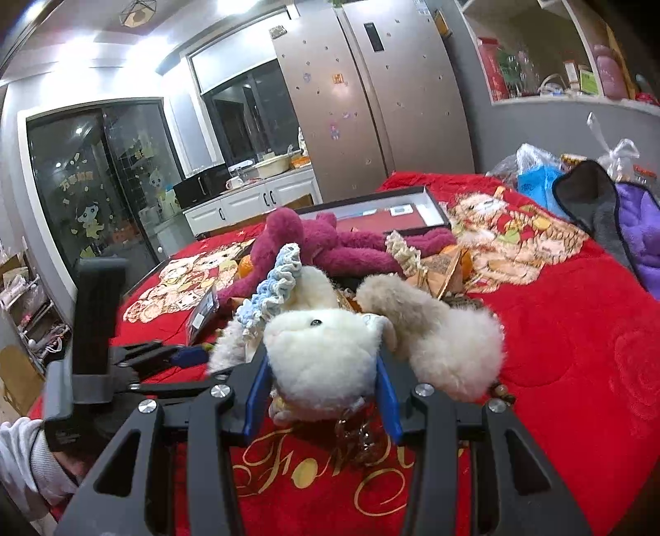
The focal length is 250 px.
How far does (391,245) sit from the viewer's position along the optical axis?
0.793 ft

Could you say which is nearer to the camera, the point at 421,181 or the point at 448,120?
the point at 421,181

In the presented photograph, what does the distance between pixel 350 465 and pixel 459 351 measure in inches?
3.65

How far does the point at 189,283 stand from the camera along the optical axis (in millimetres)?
459

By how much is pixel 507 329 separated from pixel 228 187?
2.214 metres

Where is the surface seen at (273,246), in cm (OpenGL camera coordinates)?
(-4.1, 2.4, -20.5)

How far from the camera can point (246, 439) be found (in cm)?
6.0

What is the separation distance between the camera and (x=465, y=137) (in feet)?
3.424

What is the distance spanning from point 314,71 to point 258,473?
4.868 ft

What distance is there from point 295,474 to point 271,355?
0.094 metres

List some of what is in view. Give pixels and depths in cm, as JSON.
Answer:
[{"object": "white plush toy", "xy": [322, 363], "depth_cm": 9.5}]

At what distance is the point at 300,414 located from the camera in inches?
3.89

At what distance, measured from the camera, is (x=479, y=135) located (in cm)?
99.7

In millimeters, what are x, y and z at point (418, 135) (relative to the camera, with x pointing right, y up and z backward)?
(496, 728, -1102)

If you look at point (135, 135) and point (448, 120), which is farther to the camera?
point (135, 135)

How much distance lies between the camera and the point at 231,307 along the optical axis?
284mm

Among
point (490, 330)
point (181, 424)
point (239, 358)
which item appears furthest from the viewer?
point (239, 358)

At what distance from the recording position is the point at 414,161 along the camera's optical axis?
1.185 meters
